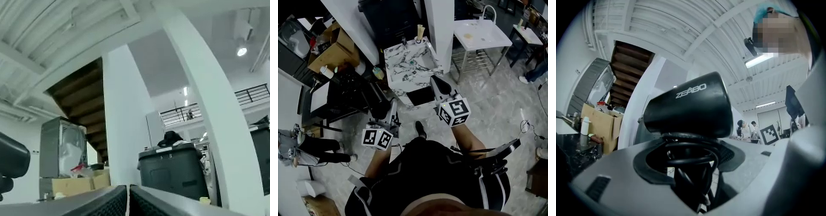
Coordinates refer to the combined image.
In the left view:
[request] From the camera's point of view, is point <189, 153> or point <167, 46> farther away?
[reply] Point <167, 46>.
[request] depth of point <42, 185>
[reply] 135.4 cm.
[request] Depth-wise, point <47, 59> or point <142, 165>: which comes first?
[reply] Point <142, 165>.
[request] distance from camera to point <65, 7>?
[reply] 119.7 cm.
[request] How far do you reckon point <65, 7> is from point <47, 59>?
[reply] 90.8 cm.
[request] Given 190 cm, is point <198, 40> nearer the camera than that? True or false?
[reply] True.
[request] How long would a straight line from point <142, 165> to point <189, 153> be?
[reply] 41.7 cm.
